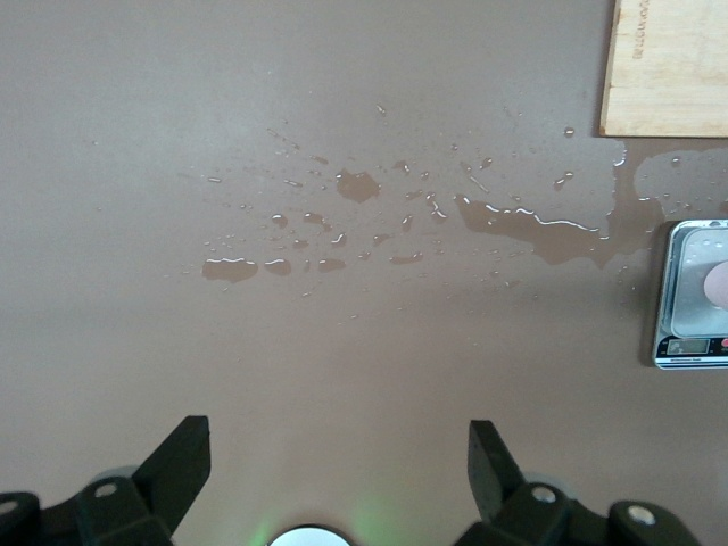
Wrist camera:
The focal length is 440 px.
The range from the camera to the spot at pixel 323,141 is 53.8 cm.
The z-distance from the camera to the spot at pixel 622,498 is 66.9 cm.
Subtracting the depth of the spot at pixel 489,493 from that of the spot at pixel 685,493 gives 54.2 cm.
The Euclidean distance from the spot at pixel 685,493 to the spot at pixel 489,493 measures 75.4 cm.
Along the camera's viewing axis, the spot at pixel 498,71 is 52.0 cm out.
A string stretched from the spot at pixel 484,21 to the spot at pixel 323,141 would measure 23.2 cm.
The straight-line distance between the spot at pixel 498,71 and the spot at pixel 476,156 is 10.1 cm.
